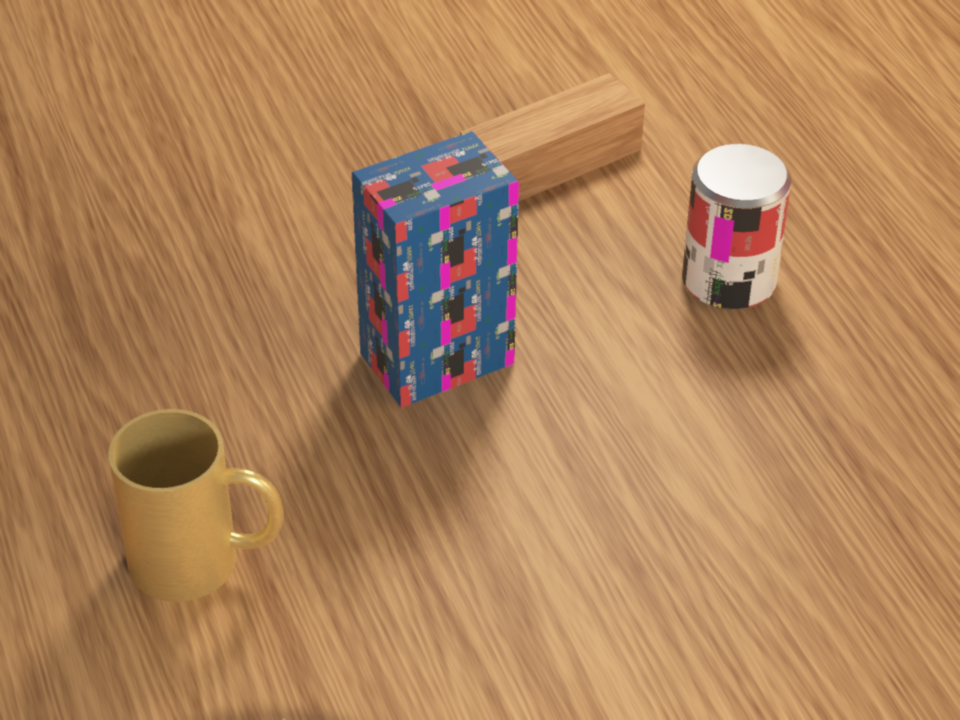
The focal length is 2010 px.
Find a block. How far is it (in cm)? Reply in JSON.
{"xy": [566, 134], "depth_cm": 163.2}
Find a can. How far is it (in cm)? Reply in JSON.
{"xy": [735, 226], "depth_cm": 149.1}
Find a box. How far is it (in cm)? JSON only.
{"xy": [436, 266], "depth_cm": 139.9}
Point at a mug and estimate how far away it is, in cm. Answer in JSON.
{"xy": [187, 518], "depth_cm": 129.0}
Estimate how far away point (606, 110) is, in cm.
165.6
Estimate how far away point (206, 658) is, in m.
1.310
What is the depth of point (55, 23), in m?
1.826
